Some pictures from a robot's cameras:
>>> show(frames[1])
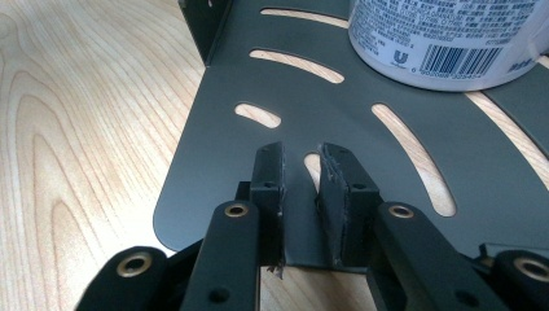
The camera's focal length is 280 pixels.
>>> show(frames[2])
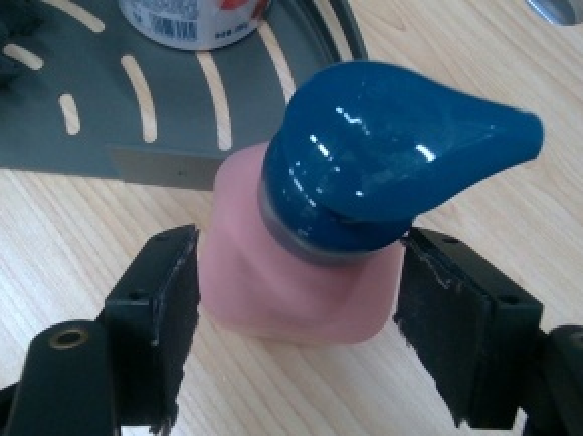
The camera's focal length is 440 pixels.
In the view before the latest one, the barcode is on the right.
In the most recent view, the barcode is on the left.
